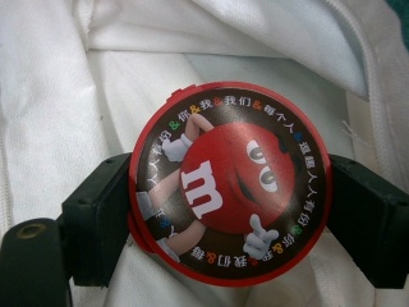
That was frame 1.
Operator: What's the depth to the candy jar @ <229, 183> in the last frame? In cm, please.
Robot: approximately 8.3 centimeters
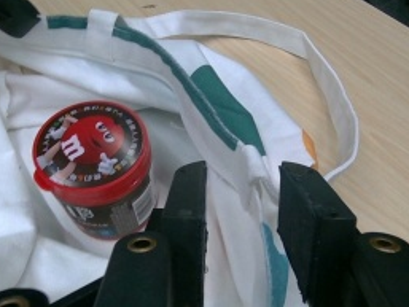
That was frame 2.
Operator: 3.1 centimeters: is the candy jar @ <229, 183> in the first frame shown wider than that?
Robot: yes
